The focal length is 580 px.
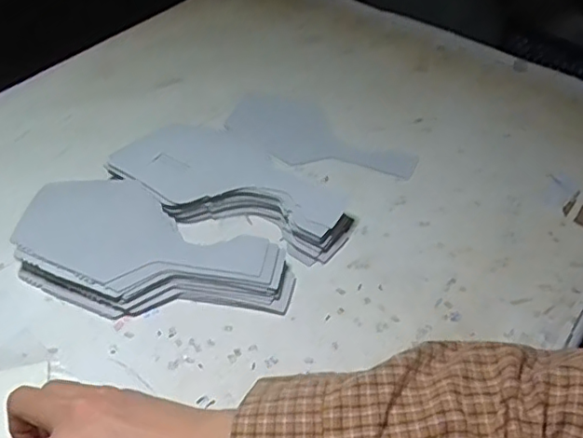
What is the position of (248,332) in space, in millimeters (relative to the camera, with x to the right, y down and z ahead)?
(-32, 84, 433)

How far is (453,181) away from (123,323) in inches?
12.72

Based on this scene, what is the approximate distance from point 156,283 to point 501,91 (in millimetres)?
479

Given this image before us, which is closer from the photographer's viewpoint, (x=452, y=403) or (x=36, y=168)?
(x=452, y=403)

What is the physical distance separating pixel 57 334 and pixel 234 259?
0.458ft

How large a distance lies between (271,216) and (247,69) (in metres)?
0.256

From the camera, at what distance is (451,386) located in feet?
1.098

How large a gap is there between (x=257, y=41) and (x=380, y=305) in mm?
439

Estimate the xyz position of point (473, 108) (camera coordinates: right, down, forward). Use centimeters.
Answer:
(20.3, -12.3, 65.3)

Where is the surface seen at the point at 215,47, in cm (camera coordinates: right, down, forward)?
(-9.7, -21.9, 75.1)

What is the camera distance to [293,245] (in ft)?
1.613

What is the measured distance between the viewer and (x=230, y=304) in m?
0.453

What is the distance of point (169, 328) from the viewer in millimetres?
436

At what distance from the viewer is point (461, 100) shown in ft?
2.185

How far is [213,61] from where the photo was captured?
71.3 cm

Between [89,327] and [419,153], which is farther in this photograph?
[419,153]

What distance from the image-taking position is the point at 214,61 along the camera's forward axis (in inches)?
27.97

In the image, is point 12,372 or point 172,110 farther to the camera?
point 172,110

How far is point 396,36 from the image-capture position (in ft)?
2.474

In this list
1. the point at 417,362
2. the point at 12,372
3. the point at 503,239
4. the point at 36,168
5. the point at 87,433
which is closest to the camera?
the point at 87,433

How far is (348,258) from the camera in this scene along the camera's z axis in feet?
1.578

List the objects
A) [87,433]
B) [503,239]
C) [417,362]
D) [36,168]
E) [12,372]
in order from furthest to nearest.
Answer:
1. [36,168]
2. [503,239]
3. [12,372]
4. [417,362]
5. [87,433]

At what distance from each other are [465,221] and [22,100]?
0.496 m
